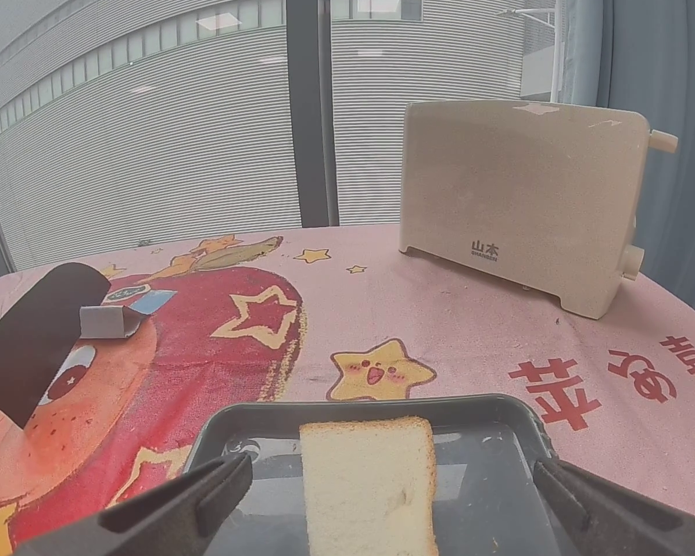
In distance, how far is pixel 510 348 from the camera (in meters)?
0.178

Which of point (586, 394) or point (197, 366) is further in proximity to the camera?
point (197, 366)

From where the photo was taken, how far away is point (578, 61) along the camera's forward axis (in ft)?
1.438

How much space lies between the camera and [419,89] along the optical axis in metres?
0.639

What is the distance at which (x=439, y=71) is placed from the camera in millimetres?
617

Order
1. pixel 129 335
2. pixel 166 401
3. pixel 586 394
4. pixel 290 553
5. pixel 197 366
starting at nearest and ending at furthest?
pixel 290 553 → pixel 586 394 → pixel 166 401 → pixel 197 366 → pixel 129 335

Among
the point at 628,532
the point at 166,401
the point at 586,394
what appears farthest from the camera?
the point at 166,401

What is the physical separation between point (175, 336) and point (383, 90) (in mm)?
670

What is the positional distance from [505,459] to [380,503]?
60 millimetres

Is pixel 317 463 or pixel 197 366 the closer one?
pixel 317 463

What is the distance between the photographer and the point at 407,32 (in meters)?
0.584

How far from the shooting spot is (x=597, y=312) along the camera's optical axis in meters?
0.192

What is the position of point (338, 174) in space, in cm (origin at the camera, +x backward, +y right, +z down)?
(-73.3, -2.5, -25.3)

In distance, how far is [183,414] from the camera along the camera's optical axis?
0.153 m

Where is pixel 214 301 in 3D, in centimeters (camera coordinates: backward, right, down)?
(-27.5, -12.3, 2.0)

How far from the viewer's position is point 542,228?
21.0 cm

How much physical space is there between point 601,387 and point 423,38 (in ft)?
2.508

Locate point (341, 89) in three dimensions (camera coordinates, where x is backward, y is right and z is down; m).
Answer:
(-0.651, -0.023, -0.433)

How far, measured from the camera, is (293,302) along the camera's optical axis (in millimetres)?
258

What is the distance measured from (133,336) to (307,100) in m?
0.599

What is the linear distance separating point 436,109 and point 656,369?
0.277 m

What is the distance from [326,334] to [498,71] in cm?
75.3

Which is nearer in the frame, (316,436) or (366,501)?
(366,501)
